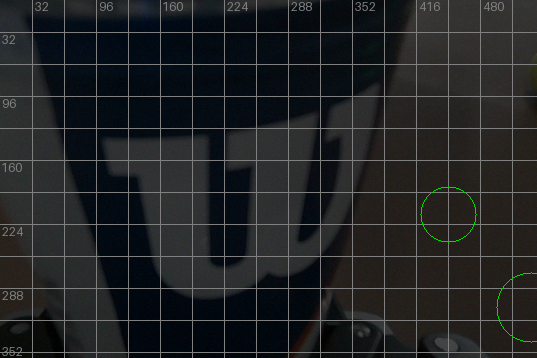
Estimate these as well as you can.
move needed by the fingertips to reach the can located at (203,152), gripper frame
0.7 centimetres right, 6.8 centimetres up and 9.6 centimetres back

